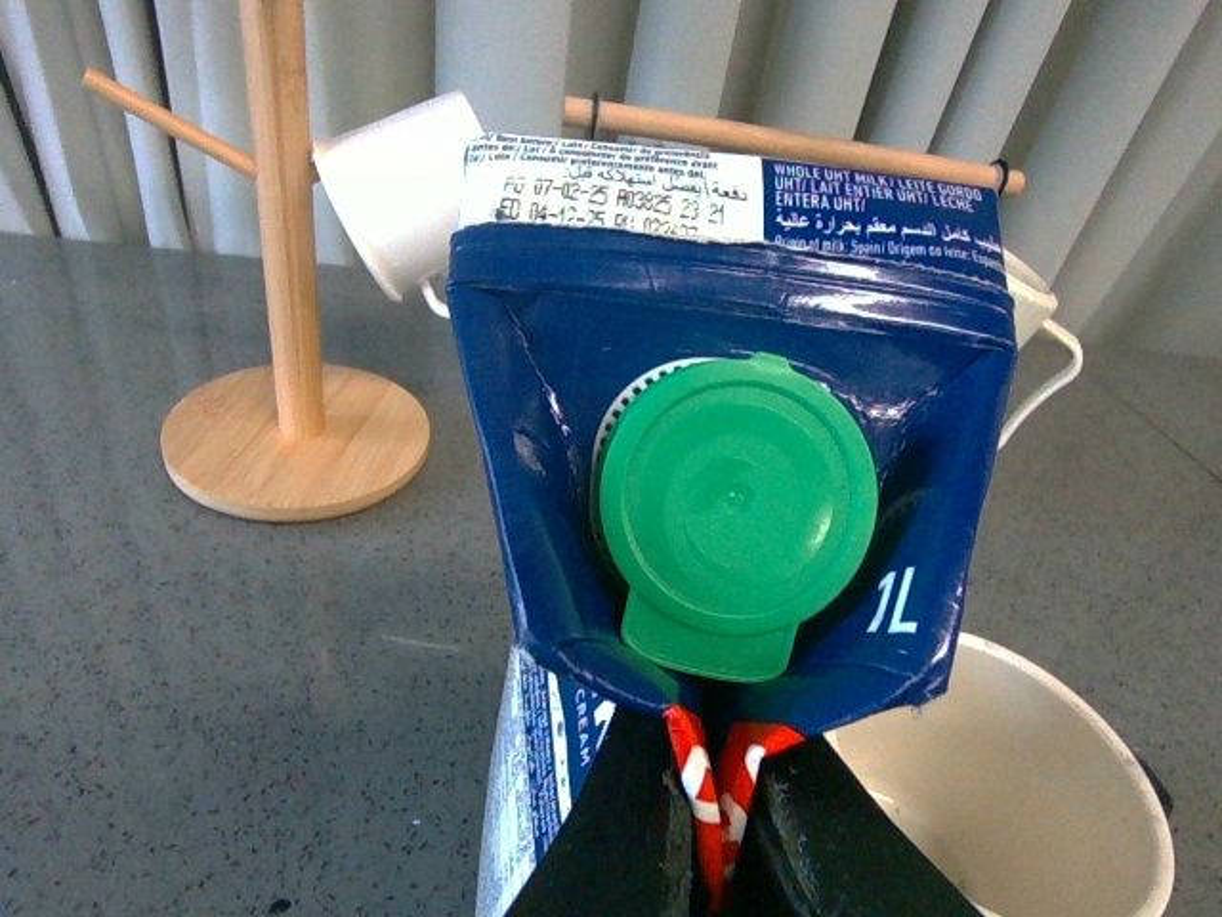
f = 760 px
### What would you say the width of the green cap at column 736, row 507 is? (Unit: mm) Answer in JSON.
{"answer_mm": 29}

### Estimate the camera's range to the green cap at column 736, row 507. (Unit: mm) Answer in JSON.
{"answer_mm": 77}

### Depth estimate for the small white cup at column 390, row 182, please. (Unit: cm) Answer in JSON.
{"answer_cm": 30.0}

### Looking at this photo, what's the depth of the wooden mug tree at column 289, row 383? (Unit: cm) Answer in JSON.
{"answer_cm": 36.2}

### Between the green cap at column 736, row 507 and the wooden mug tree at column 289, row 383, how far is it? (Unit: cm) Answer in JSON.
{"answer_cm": 33.3}

